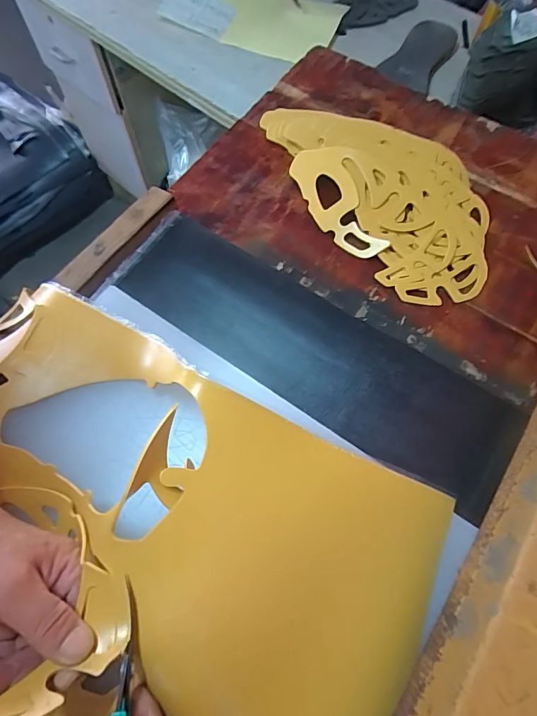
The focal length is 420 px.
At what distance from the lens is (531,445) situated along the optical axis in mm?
326

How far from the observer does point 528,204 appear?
20.25 inches

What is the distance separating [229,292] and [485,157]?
1.261 ft

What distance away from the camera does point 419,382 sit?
0.428 metres

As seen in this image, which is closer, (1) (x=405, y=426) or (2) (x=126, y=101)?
(1) (x=405, y=426)

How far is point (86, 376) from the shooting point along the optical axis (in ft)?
1.314

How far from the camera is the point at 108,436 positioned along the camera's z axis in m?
0.384

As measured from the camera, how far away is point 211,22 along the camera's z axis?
2.752 ft

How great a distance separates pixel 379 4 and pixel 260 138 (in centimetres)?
57.0

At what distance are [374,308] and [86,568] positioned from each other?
360 mm

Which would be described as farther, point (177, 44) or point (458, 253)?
point (177, 44)

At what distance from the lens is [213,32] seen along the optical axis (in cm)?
84.3

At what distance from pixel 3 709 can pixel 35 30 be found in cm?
135.2

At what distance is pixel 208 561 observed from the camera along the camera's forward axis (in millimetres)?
293

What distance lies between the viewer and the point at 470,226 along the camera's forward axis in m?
0.490

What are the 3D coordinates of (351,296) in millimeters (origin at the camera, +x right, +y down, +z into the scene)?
(93, -69, 472)

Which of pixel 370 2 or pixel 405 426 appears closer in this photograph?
pixel 405 426

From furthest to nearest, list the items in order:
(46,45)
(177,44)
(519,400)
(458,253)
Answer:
(46,45) → (177,44) → (458,253) → (519,400)

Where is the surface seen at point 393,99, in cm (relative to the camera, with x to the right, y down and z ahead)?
(17.3, -35.9, 58.4)

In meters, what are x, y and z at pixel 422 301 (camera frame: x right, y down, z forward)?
(0.170, -0.062, 0.464)

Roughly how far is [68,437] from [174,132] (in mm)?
1004

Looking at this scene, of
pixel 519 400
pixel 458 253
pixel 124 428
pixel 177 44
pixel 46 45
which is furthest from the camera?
pixel 46 45

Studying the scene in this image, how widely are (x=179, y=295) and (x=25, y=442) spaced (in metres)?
0.207
